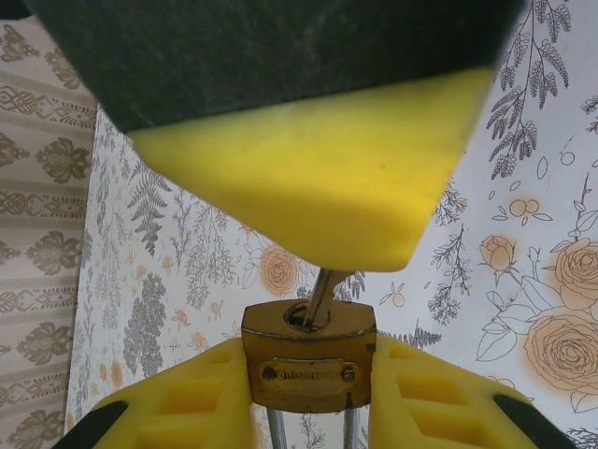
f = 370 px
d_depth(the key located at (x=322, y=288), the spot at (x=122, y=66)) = 4.2 centimetres
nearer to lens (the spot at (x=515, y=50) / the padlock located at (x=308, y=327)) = the padlock located at (x=308, y=327)
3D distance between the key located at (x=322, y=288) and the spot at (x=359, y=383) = 2.3 centimetres
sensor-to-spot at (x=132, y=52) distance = 3.4 centimetres
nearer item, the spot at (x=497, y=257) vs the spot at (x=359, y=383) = the spot at (x=359, y=383)
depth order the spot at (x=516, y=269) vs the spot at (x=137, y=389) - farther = the spot at (x=516, y=269)
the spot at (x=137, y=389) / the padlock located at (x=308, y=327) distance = 3.5 centimetres
